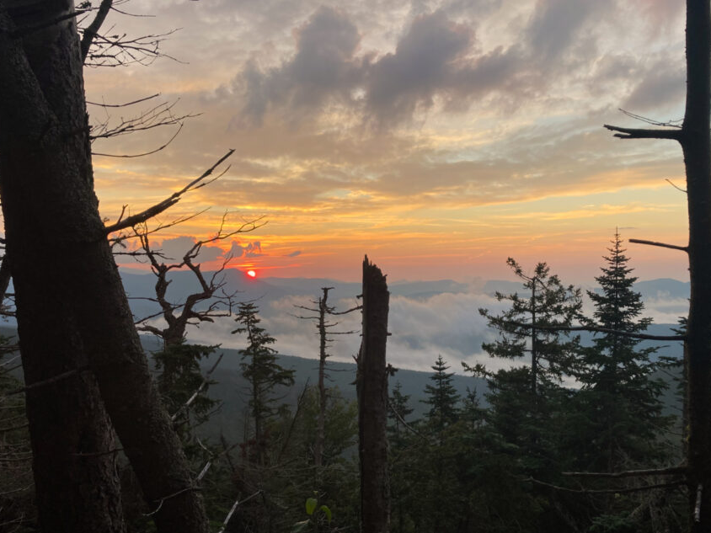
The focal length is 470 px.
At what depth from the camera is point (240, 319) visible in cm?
2292

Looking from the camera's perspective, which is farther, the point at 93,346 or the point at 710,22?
the point at 710,22

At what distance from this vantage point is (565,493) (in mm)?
21640

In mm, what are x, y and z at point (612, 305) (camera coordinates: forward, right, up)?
(22700, 12745, -1930)

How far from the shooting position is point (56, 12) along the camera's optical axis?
2617 mm

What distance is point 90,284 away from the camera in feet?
8.09

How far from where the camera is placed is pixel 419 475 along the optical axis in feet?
60.0

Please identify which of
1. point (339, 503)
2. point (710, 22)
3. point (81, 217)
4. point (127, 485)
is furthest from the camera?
point (339, 503)

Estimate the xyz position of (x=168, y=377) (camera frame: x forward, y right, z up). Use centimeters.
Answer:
(1104, -433, -260)

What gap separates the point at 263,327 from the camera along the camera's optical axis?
78.1 feet

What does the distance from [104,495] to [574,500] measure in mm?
24700

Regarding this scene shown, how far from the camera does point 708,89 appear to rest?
3.46 metres

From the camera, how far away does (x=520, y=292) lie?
84.7ft

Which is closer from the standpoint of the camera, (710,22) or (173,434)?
(173,434)

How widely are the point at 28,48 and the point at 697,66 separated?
4480 mm

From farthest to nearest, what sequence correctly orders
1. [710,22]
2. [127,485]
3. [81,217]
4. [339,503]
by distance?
[339,503] > [127,485] > [710,22] > [81,217]

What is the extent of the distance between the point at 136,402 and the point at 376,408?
3642mm

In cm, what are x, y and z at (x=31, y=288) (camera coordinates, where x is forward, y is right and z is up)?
(258, -174, -12)

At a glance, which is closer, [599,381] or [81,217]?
[81,217]

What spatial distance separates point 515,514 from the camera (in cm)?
1763

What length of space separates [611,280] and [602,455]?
27.2 ft

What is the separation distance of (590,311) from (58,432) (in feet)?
105

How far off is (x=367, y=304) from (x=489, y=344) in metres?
22.0
